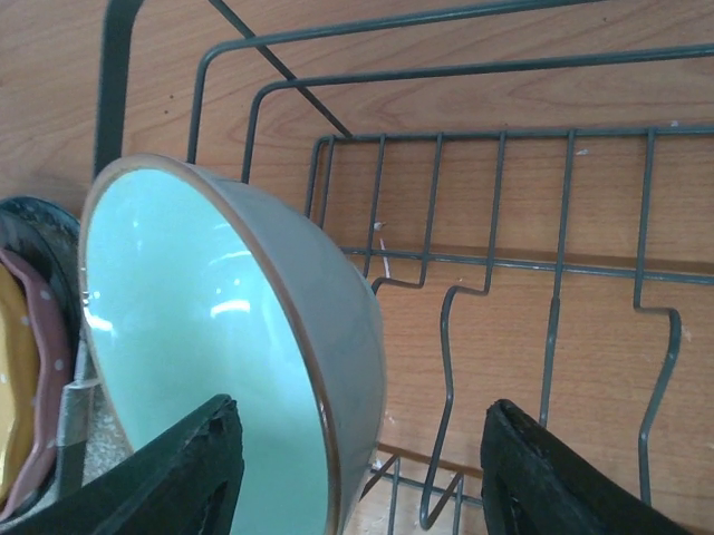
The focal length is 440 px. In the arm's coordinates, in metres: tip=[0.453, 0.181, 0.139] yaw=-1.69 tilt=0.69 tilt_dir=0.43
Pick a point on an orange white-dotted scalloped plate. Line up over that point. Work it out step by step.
Orange white-dotted scalloped plate: pixel (18, 348)
Spot straight below the gripper: (363, 414)
Gap right in the image ≈ -0.239 m
Gap up in the image ≈ 0.002 m
Image right, in the arm's axes = (cos(yaw), sin(yaw)) = (cos(-1.69), sin(-1.69)) = (-0.119, -0.993)
Image up, in the arm's axes = (-sin(yaw), cos(yaw)) = (0.993, -0.119)
Move = gap right × image right + gap up × image up = -0.239 × (-0.119, -0.993) + 0.002 × (0.993, -0.119) = (0.030, 0.237) m
Goal = tip + move = (0.453, 0.181) + (0.030, 0.237) = (0.483, 0.418) m
Length of the move = √(0.030² + 0.237²) = 0.239 m
Lined up before moving (within 0.02 m)? 0.239 ≥ 0.02, so no
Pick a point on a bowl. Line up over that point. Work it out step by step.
Bowl: pixel (216, 292)
Spot straight below the gripper: (363, 414)
Gap right in the image ≈ -0.065 m
Gap up in the image ≈ 0.028 m
Image right, in the arm's axes = (cos(yaw), sin(yaw)) = (cos(-1.69), sin(-1.69)) = (-0.119, -0.993)
Image up, in the arm's axes = (-sin(yaw), cos(yaw)) = (0.993, -0.119)
Move = gap right × image right + gap up × image up = -0.065 × (-0.119, -0.993) + 0.028 × (0.993, -0.119) = (0.036, 0.061) m
Goal = tip + move = (0.453, 0.181) + (0.036, 0.061) = (0.489, 0.242) m
Length of the move = √(0.036² + 0.061²) = 0.071 m
Lined up before moving (within 0.02 m)? 0.071 ≥ 0.02, so no
